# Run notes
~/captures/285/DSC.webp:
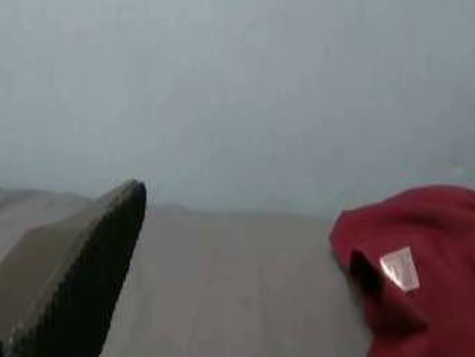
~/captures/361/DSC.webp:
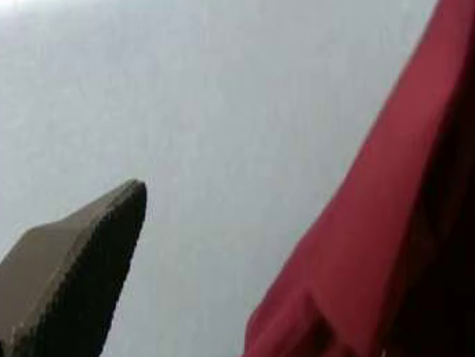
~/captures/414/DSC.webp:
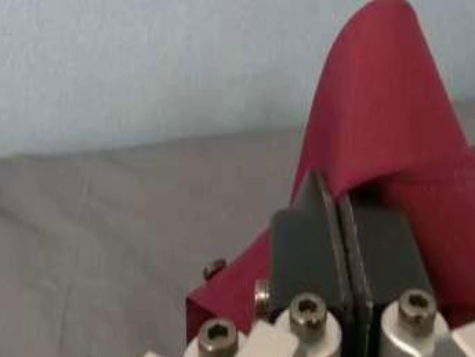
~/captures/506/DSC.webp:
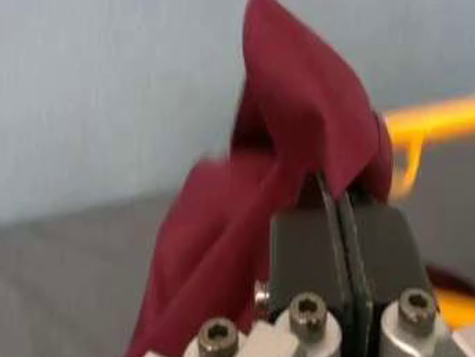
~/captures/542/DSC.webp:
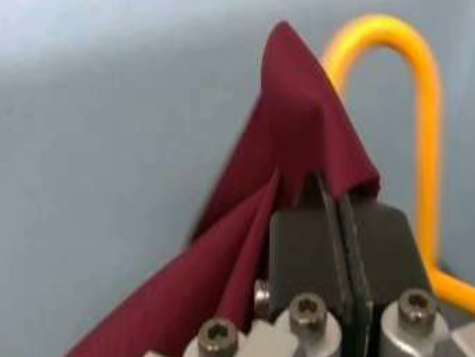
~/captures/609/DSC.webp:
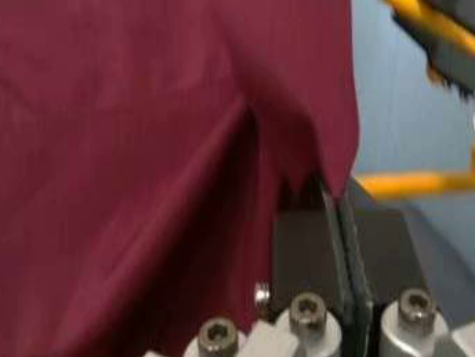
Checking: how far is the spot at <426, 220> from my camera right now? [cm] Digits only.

70.2

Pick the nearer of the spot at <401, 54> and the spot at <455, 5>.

spot at <455, 5>

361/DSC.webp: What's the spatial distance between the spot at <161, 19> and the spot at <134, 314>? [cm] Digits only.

23.9

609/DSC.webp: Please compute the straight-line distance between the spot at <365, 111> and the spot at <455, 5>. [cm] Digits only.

51.4

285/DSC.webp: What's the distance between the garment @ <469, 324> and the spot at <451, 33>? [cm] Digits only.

27.4

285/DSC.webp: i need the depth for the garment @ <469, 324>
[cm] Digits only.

38.9

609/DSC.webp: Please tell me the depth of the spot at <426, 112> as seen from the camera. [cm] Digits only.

64.5

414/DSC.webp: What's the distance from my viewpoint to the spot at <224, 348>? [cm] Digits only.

8.9

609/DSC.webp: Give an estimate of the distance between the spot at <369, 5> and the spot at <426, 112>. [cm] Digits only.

14.6

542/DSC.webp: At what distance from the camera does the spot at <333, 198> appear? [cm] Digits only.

12.8

